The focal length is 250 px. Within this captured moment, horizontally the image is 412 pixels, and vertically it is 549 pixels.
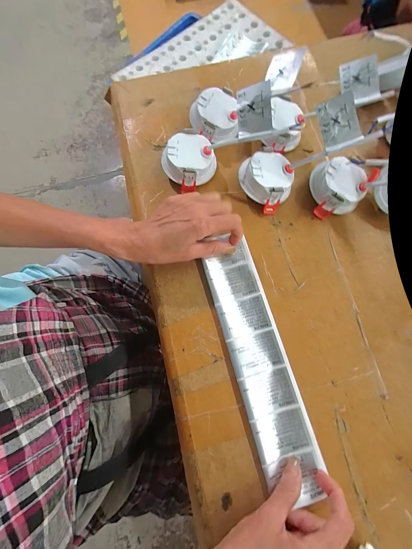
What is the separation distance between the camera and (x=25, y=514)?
6.01 inches

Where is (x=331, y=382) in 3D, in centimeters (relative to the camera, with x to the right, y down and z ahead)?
(13.9, 11.9, 27.3)

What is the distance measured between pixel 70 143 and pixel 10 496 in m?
1.606

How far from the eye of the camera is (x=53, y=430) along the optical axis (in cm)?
18.4

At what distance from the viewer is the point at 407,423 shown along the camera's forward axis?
0.865 ft

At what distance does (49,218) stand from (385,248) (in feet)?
1.316

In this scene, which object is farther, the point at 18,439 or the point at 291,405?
the point at 291,405

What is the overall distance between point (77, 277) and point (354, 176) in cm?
41.3

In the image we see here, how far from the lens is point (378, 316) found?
0.291 meters

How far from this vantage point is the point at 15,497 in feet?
0.500

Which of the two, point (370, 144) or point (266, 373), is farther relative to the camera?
point (370, 144)

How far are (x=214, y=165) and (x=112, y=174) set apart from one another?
1.148 m

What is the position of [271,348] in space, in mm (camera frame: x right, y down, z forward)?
(75, 85, 282)

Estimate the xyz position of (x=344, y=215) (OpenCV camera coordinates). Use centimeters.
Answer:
(18.1, -7.8, 32.2)

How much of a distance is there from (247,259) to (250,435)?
7.63 inches

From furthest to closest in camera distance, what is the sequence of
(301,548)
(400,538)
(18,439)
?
(400,538) → (301,548) → (18,439)

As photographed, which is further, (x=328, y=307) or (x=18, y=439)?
(x=328, y=307)

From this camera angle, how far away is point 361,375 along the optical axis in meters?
0.275

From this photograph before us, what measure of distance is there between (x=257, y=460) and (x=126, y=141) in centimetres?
42.7

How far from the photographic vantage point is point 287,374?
0.273 m

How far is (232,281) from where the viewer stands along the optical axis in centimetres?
30.1

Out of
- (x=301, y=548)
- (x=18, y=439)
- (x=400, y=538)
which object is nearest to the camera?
(x=18, y=439)

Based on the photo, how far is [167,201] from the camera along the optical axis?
29.0 cm
